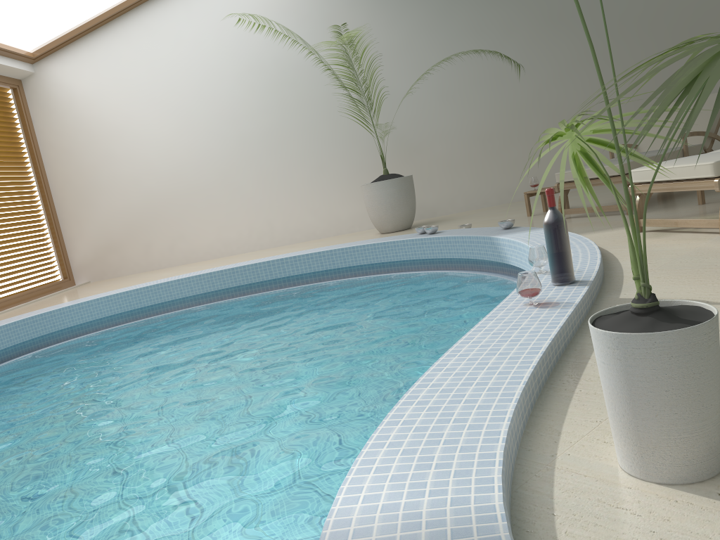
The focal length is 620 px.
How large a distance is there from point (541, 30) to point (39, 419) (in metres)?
7.44

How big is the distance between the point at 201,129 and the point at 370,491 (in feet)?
26.7

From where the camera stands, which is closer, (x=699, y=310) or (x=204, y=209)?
(x=699, y=310)

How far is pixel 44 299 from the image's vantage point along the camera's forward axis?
7.93 meters

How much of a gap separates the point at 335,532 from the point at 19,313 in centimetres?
679

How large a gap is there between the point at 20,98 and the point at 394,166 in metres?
5.34

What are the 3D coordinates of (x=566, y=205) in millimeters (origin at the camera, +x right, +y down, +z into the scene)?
(2107, -657, 6366)

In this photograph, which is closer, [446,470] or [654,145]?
[446,470]

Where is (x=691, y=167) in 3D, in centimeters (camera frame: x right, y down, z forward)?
(196, -60, 369)

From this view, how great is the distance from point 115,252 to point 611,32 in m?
7.49

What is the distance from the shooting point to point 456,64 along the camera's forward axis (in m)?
8.35

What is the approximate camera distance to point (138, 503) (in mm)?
2232

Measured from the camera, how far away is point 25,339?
5.67m

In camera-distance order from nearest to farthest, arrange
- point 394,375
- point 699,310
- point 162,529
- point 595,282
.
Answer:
point 699,310 → point 162,529 → point 595,282 → point 394,375

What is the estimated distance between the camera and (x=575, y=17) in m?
8.14

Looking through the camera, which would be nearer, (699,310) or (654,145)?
(699,310)

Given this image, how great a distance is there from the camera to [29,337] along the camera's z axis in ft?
18.7

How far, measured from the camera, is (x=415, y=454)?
143cm

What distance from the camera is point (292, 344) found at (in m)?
4.11

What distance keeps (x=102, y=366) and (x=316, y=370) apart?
2.04m

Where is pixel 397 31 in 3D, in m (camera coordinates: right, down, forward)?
(0.50, -3.19, 8.34)

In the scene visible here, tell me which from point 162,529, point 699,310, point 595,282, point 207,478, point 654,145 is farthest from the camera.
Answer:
point 654,145

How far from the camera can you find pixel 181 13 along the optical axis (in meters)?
8.51
